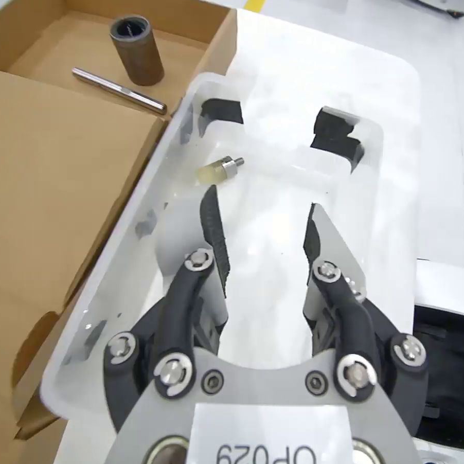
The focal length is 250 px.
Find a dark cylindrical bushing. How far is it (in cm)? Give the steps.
Pixel: (131, 33)
Endpoints: (120, 57), (155, 43)
Size in pixels = sqrt((155 - 120)**2 + (57 - 43)**2) = 38 px
True size ~ 4.9 cm
Depth = focal length * true size / size in pixels = 250 * 4.9 / 38 = 32.2 cm
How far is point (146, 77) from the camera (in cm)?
34.2
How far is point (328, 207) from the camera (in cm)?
31.4
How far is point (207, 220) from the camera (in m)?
0.113
